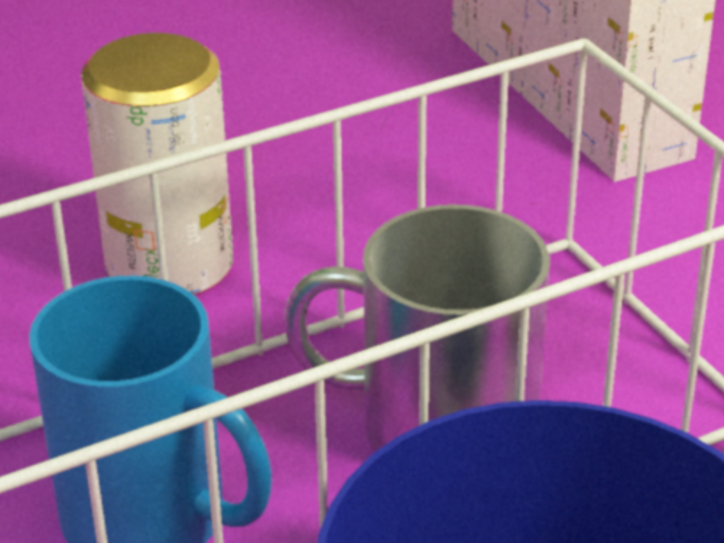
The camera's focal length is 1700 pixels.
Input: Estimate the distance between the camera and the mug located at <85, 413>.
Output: Approx. 66.5cm.
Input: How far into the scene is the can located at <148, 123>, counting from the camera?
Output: Approx. 79.7cm.
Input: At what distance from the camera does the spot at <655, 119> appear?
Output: Approx. 93.3cm.
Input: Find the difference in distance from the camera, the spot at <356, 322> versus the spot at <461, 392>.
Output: Approx. 12.7cm.
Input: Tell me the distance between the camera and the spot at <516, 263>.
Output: Approx. 76.0cm.
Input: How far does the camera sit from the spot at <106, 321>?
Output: Approx. 72.0cm.
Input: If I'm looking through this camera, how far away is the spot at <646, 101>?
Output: Approx. 78.8cm.
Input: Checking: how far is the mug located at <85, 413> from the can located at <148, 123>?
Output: Approx. 18.2cm.
